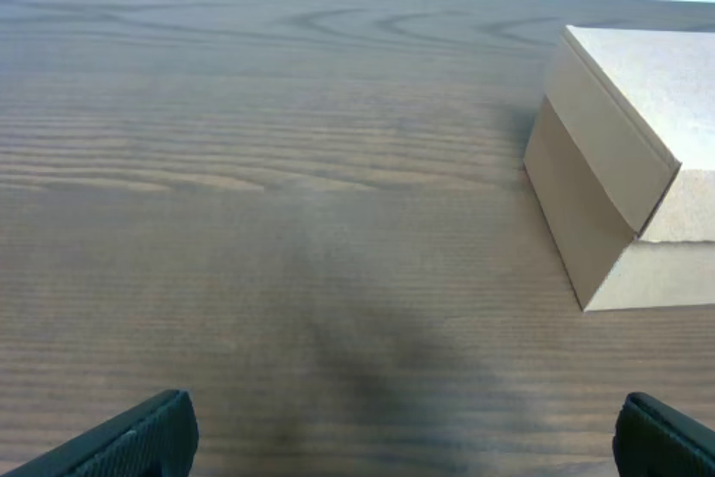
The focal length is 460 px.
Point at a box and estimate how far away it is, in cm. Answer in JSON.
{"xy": [688, 153], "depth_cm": 18.1}
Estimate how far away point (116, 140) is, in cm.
32.6
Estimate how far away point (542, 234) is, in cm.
29.6
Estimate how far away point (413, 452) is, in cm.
20.5
